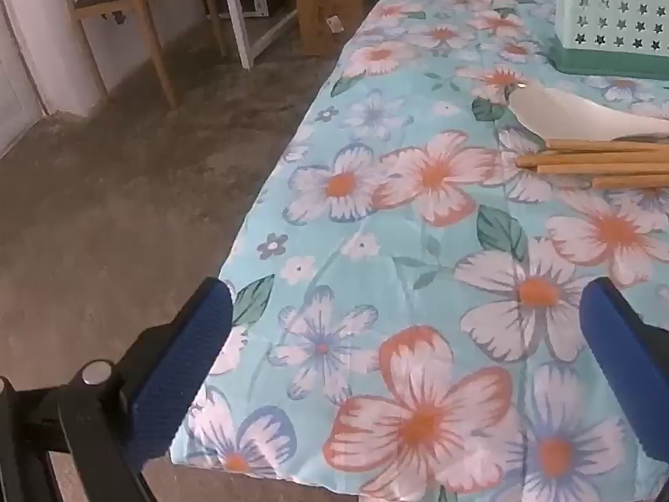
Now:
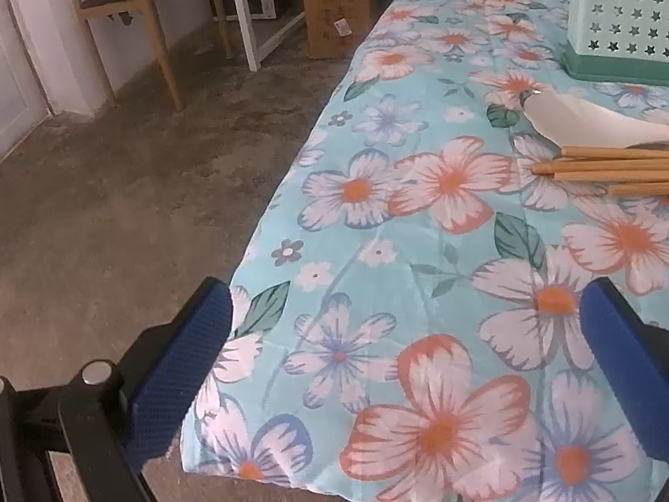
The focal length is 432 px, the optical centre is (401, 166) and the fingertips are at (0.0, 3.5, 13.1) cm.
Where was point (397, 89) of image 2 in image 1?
[384, 84]
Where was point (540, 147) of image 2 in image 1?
[525, 140]
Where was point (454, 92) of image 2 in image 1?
[440, 87]
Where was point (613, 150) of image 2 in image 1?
[598, 143]
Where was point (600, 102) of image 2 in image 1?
[587, 96]
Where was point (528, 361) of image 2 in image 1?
[510, 353]
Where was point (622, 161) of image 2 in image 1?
[608, 154]
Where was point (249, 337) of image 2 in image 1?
[235, 330]
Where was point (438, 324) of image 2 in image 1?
[420, 317]
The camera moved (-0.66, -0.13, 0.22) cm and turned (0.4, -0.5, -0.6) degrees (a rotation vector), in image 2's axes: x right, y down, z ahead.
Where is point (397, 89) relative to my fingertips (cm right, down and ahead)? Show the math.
Match in image 1: (384, 84)
Lens distortion: small
With the camera's turn undone = (384, 84) rotated by (-0.4, 0.5, 0.6) degrees = (389, 87)
Shift in x = 389 − 397 = -8 px, too small to triangulate
Estimated depth ≈ 31.1 cm
Right of the camera = (x − centre x) × depth ÷ focal length = (397 − 401) × 31.1 ÷ 432 = -0.3 cm
Down from the camera = (y − centre y) × depth ÷ focal length = (89 − 166) × 31.1 ÷ 432 = -5.5 cm
From the fingertips = (right, down, depth) − fingertips = (-0.3, -5.5, 31.1) − (0.0, 3.5, 13.1) = (-0.3, -9.0, 18.0) cm
Would closing now pinch that exact spot? no
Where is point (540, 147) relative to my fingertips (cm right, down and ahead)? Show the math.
Match in image 1: (525, 140)
Lens distortion: too large to triangulate
Estimated depth ≈ 26.2 cm
Right of the camera ≈ 8.8 cm
Down from the camera ≈ -1.2 cm
From the fingertips = (right, down, depth) − fingertips = (8.8, -1.2, 26.2) − (0.0, 3.5, 13.1) = (8.8, -4.7, 13.1) cm
Would closing now pinch that exact spot? no
